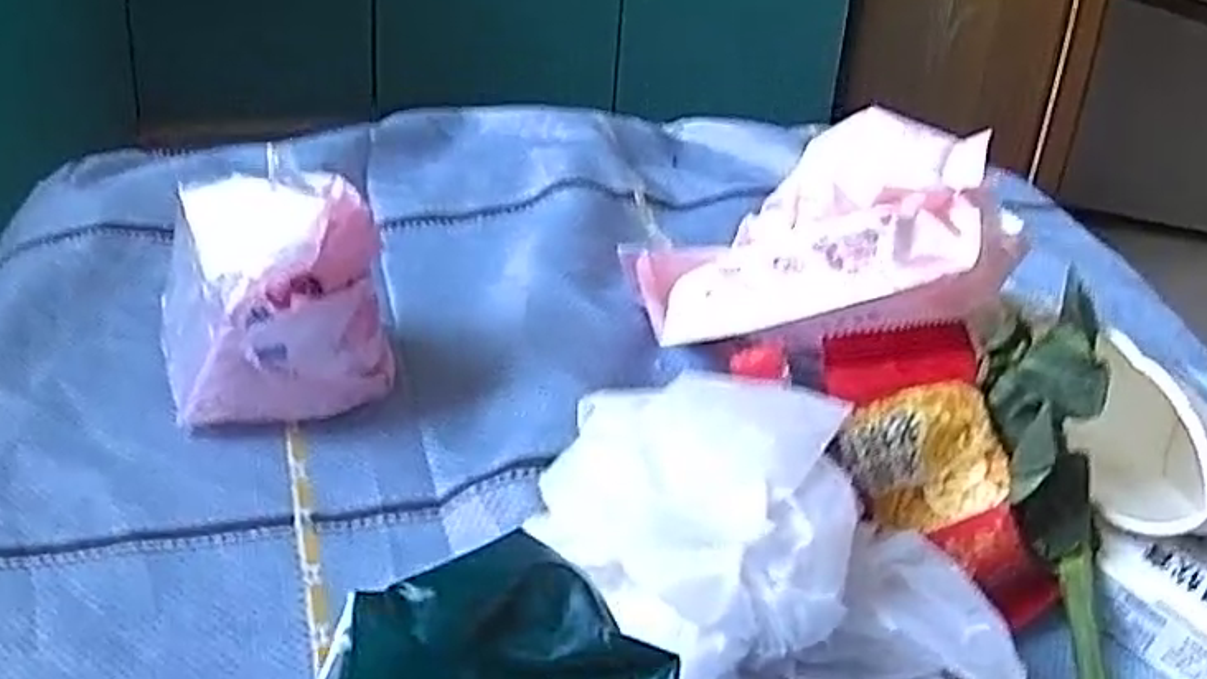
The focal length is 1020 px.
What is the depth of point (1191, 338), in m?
0.369
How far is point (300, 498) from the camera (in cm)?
27.3
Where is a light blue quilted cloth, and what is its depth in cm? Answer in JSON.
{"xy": [42, 483], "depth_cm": 27.4}
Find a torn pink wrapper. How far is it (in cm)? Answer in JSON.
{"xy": [850, 238], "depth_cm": 25.0}
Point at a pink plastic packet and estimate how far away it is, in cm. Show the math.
Location: (277, 318)
Edges: (259, 175), (287, 424)
Apparent span = sqrt((287 - 259)^2 + (424 - 175)^2) = 251 px
True span ≈ 7.2 cm
Depth = focal length * true span / apparent span = 1020 * 7.2 / 251 = 29.3 cm
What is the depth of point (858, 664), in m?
0.197
